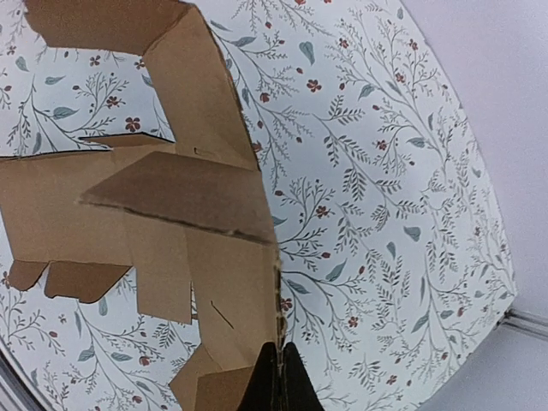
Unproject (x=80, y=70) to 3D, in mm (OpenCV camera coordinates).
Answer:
(-211, -144, 246)

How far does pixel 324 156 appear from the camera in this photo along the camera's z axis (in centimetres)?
31.2

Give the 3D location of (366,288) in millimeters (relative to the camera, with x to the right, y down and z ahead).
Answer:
(106, 99, 323)

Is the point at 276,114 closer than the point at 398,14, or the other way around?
the point at 276,114

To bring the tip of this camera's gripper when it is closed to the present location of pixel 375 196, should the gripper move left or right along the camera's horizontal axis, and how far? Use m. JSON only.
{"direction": "right", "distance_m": 0.115}

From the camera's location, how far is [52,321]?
23.3cm

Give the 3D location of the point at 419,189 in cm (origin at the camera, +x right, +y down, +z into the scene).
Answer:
(18.5, -1.8, 34.5)

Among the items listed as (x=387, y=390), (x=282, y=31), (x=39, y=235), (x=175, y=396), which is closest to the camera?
(x=39, y=235)

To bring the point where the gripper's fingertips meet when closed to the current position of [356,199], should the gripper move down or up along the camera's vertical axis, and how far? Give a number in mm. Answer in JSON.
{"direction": "up", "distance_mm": 57}

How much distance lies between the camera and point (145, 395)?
255mm

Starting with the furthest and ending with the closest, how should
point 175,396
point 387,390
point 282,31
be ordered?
1. point 387,390
2. point 282,31
3. point 175,396

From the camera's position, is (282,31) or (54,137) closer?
(54,137)

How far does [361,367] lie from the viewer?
0.321 meters

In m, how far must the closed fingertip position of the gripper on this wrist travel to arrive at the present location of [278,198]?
0.213

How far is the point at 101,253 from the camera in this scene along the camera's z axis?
240 millimetres

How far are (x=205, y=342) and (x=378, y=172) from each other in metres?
0.270

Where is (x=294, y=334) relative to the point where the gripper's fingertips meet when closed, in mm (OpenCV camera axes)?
(19, 91, 207)

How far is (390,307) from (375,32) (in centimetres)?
36.4

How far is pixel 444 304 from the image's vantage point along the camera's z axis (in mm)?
357

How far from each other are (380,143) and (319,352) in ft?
0.844

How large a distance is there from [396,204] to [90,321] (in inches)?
14.66

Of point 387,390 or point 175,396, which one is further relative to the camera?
point 387,390

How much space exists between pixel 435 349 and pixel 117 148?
1.607 ft

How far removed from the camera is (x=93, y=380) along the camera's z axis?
241 millimetres

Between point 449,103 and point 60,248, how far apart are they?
20.94 inches

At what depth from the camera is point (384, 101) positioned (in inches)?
13.20

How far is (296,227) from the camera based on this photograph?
30.2 cm
